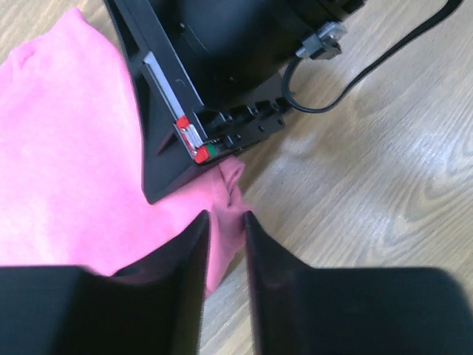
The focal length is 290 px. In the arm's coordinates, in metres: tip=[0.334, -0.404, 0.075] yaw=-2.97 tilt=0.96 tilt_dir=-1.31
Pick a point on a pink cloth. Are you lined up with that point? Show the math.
Pink cloth: at (75, 207)
Spot straight below the gripper: (235, 215)
Error right in the picture ≈ -0.108 m
Error up in the picture ≈ 0.004 m
Picture right, in the arm's axes = (cos(yaw), sin(yaw)) = (cos(-2.97), sin(-2.97)) = (-0.985, -0.171)
Picture up, in the arm's axes = (-sin(yaw), cos(yaw)) = (0.171, -0.985)
Move = error right · picture right + error up · picture up = -0.108 · (-0.985, -0.171) + 0.004 · (0.171, -0.985) = (0.107, 0.015) m
New position = tip + move = (0.334, -0.404) + (0.107, 0.015) = (0.441, -0.389) m
Distance to move = √(0.107² + 0.015²) = 0.108 m
Lined up (within 0.02 m)? 0.108 ≥ 0.02, so no
